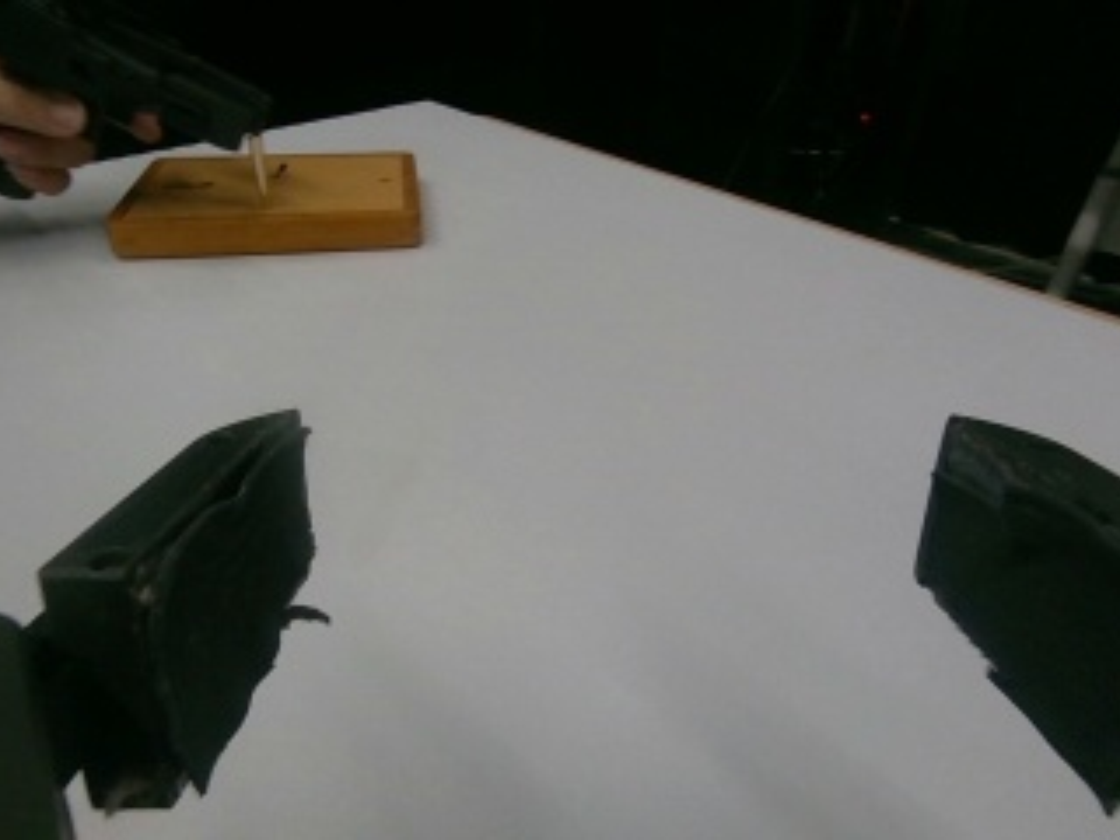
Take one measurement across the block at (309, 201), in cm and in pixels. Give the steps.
Real size ≈ 16.8 cm
Edges: (116, 209), (416, 198)
Apparent size = √((416 - 116)² + (209 - 198)²) = 300 px
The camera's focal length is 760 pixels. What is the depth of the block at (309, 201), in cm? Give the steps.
Distance = focal length · real size / apparent size = 760 · 16.8 / 300 = 42.6 cm
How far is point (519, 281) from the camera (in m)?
0.415
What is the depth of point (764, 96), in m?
1.887
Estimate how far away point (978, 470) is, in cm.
8.1
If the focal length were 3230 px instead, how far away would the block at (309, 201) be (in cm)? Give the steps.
Distance = focal length · real size / apparent size = 3230 · 16.8 / 300 = 180.9 cm
